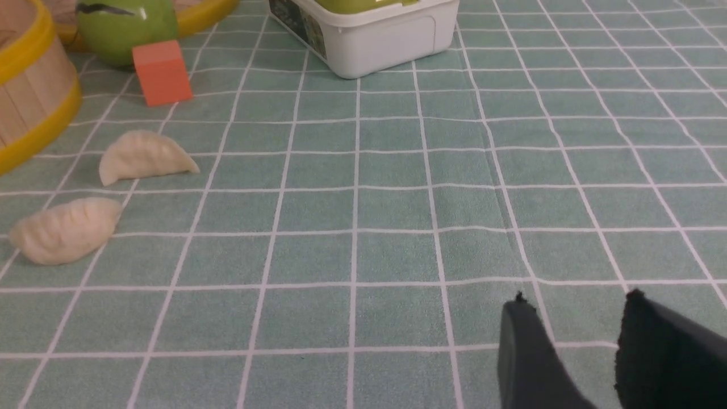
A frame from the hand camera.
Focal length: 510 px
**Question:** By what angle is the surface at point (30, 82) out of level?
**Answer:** approx. 87 deg

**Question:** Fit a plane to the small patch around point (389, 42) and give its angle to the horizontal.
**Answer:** approx. 86 deg

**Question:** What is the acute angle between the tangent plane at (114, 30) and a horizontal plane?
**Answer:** approx. 78 deg

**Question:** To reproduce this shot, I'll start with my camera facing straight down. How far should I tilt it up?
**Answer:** approx. 48 deg

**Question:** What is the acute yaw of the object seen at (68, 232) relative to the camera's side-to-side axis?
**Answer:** approx. 31 deg

